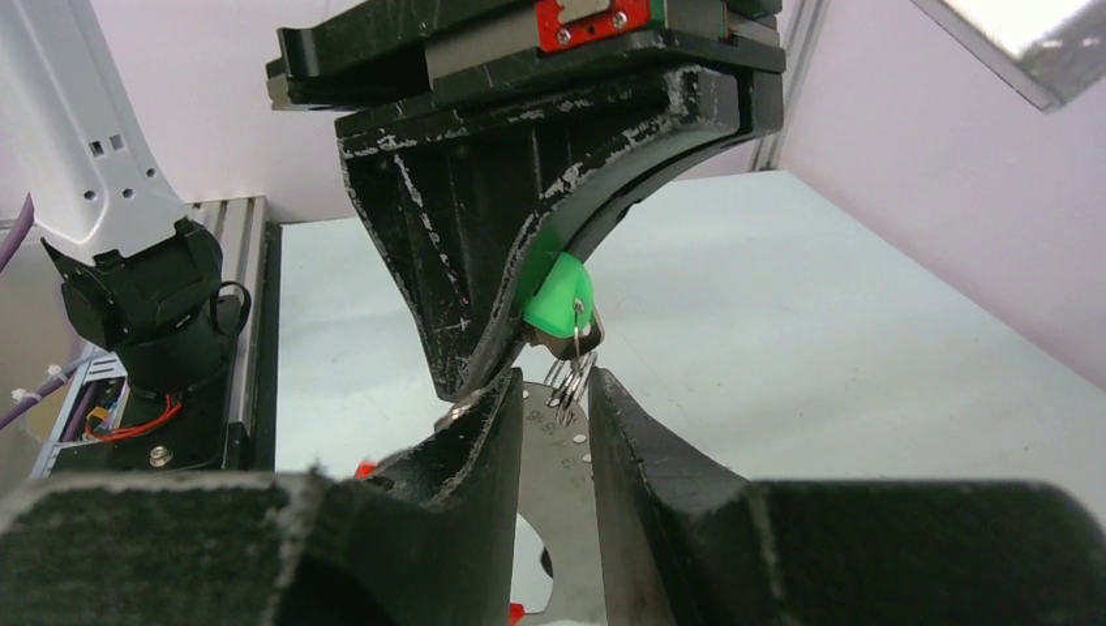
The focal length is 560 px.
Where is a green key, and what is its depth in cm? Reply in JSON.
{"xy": [551, 313], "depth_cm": 13.9}
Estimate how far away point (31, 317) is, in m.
0.497
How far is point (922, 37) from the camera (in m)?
0.617
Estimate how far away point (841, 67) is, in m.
0.727
